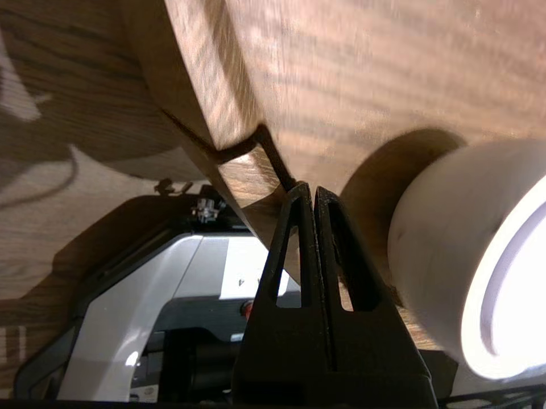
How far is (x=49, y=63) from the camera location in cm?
63.7

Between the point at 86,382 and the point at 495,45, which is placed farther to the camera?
the point at 86,382

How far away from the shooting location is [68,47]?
2.103ft

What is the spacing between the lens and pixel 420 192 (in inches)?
5.23

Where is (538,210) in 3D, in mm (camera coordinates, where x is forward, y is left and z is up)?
(107, -79, -2)

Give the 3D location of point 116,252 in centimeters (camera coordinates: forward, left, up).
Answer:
(76.7, 32.2, -9.8)

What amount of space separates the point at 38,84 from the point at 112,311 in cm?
41.5

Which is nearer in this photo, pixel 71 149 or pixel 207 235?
pixel 207 235

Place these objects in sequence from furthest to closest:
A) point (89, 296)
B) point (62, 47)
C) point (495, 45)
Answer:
point (62, 47) → point (89, 296) → point (495, 45)

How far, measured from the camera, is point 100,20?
65.0cm

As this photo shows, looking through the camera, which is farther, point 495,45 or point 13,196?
point 13,196

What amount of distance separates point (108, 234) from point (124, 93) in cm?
27.8

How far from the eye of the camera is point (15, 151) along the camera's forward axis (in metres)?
0.653

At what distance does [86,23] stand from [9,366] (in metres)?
0.686

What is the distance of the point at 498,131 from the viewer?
0.155 meters

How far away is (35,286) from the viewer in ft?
2.397

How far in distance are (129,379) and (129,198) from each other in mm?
346

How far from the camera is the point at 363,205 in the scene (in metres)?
0.153

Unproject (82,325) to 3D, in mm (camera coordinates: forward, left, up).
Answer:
(508, 260, -166)

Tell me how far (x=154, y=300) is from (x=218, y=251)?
110mm

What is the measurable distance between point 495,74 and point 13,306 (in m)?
0.868

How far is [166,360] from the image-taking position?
0.623m

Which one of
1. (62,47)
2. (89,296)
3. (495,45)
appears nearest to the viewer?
(495,45)
